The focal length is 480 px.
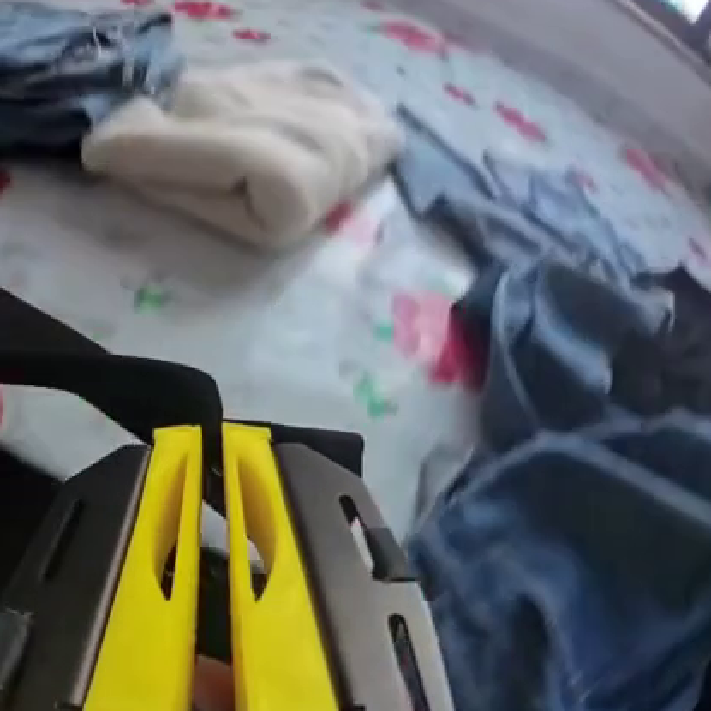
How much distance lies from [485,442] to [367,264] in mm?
248

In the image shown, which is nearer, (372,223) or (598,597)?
(598,597)

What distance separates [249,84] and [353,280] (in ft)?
0.969

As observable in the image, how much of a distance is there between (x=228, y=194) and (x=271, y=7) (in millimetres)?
895

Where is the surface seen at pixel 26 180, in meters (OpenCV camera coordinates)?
(-0.390, -0.242, 0.495)

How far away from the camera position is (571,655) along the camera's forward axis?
319mm

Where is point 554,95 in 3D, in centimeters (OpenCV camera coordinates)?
(64.8, -78.2, 136.8)

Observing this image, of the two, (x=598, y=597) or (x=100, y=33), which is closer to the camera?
(x=598, y=597)

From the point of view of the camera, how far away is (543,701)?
295 millimetres

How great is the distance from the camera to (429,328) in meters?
0.581

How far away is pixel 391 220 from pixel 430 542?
43.8 cm

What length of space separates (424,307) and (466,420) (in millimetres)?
147

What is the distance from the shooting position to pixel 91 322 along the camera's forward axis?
41.7cm

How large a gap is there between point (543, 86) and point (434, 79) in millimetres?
563

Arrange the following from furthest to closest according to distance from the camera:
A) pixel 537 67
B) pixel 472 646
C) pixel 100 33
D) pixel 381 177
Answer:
pixel 537 67 > pixel 381 177 > pixel 100 33 > pixel 472 646

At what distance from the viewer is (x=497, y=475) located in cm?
42.0

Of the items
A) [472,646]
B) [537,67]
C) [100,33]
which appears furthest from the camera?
[537,67]

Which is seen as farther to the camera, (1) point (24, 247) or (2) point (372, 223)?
(2) point (372, 223)

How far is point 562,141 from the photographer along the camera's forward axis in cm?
113.6

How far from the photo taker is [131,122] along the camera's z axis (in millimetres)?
468

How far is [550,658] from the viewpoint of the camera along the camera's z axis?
31.4 cm

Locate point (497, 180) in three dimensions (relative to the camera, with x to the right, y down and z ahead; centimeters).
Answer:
(26.0, -30.3, 84.0)

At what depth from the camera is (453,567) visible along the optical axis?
373 millimetres
